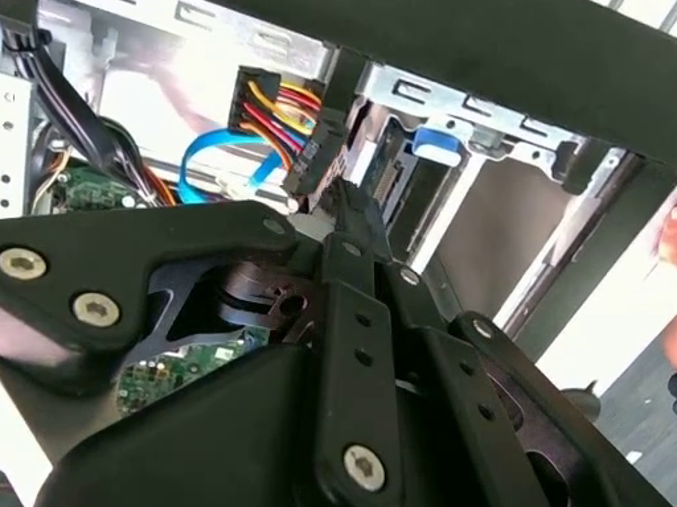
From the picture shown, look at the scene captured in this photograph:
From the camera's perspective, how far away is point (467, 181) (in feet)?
0.66

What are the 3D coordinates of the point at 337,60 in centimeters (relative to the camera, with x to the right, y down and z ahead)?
(0.0, -5.8, 15.7)

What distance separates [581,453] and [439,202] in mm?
124

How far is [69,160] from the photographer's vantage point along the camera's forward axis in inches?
12.80

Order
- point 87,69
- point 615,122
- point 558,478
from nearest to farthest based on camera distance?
1. point 558,478
2. point 615,122
3. point 87,69

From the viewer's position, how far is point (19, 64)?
6.98 inches

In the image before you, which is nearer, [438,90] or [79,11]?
[438,90]

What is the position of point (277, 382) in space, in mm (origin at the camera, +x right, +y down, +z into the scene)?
(-10, 20, 83)

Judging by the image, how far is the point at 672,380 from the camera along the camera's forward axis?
653mm

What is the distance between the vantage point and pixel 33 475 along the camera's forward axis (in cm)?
6.5

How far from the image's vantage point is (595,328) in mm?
477

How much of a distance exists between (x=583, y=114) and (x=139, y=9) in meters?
0.14

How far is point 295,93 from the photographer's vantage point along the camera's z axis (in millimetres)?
218

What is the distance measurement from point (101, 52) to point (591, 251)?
238mm

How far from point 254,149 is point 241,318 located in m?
0.23

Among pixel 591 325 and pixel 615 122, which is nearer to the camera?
pixel 615 122

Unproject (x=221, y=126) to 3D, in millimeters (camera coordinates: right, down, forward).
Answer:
(-76, -83, 337)

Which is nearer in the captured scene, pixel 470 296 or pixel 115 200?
pixel 470 296

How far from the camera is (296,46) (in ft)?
0.50

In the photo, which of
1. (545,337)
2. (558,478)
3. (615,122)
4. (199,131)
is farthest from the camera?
(199,131)

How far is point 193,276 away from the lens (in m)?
0.10

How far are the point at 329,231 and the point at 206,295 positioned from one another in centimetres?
4.1

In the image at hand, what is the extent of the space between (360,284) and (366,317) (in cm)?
1.8
